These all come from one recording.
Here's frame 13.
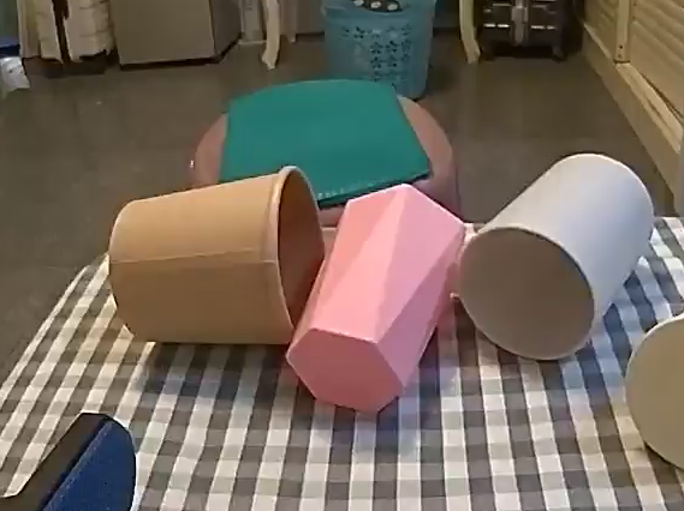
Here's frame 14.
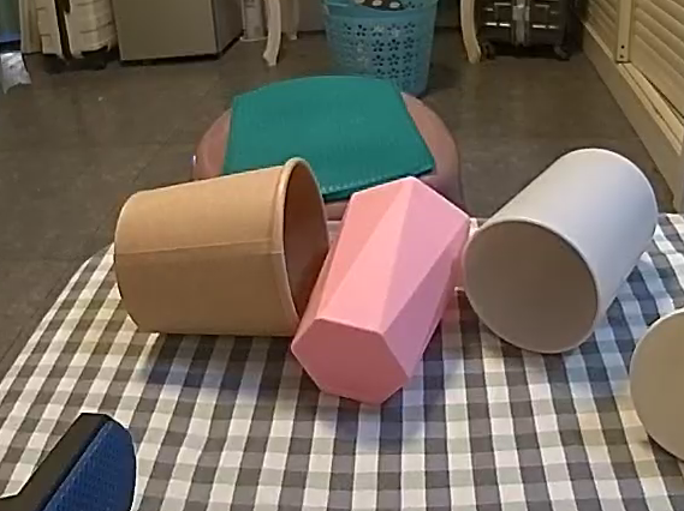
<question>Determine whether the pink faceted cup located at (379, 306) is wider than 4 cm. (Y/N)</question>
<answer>Y</answer>
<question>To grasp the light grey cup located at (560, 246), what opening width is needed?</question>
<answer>6.6 cm wide.</answer>
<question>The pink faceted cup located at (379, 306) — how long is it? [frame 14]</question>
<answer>About 10.7 cm, I think.</answer>
